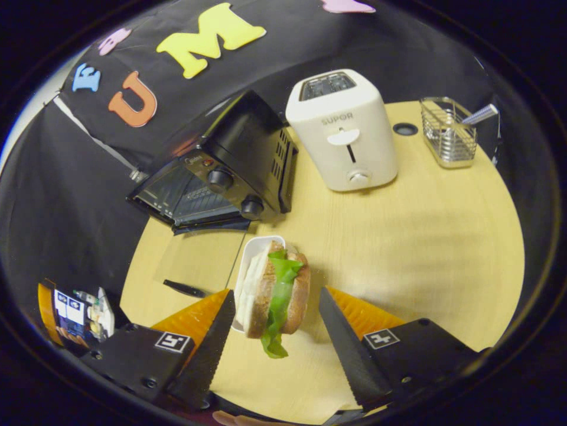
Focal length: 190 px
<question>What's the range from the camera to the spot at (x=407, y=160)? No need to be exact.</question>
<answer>267 mm</answer>
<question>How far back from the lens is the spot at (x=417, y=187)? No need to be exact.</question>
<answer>232 mm</answer>
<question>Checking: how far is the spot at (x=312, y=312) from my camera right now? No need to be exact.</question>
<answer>202 mm</answer>
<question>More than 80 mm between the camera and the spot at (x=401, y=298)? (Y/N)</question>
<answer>Y</answer>
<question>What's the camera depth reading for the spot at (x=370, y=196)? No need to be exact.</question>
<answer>266 mm</answer>
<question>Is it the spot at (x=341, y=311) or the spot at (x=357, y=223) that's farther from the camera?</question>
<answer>the spot at (x=357, y=223)</answer>
